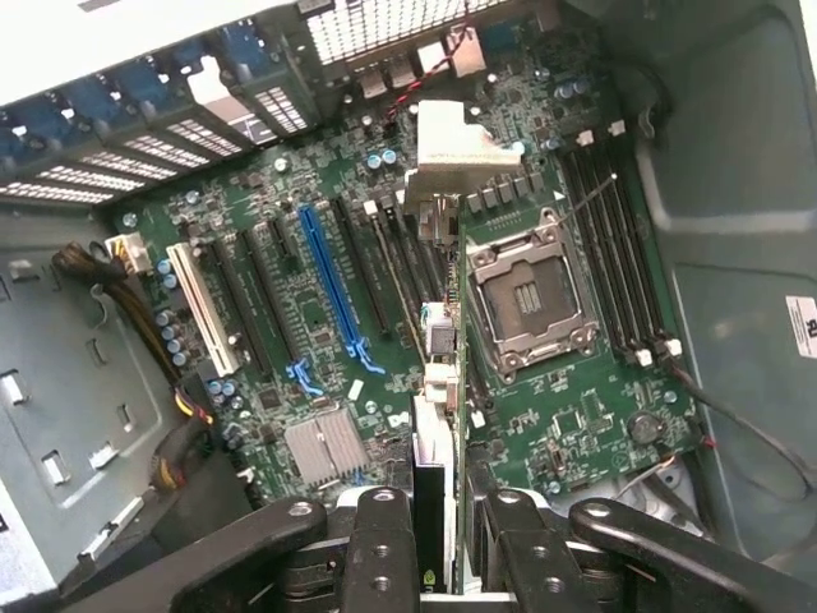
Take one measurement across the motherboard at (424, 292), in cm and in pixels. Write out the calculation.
Physical size ≈ 31.7 cm
Edge pixels: (183, 372), (647, 220)
Size in the image = √((647 - 183)² + (372 - 220)²) = 488 px
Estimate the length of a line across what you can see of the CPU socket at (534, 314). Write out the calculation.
Physical size ≈ 8.4 cm
Edge pixels: (508, 237), (549, 358)
Size in the image = √((549 - 508)² + (358 - 237)²) = 128 px
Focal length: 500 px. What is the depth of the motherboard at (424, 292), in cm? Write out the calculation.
Distance from the camera = focal length × physical size / size in the image = 500 × 31.7 / 488 = 32.5 cm
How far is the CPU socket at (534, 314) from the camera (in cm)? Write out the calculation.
Distance from the camera = focal length × physical size / size in the image = 500 × 8.4 / 128 = 32.8 cm
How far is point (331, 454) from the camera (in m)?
0.33
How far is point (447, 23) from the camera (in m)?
0.27
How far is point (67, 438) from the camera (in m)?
0.22
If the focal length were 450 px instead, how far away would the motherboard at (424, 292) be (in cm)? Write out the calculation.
Distance from the camera = focal length × physical size / size in the image = 450 × 31.7 / 488 = 29.2 cm
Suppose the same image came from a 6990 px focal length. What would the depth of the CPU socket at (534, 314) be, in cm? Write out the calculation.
Distance from the camera = focal length × physical size / size in the image = 6990 × 8.4 / 128 = 458.7 cm
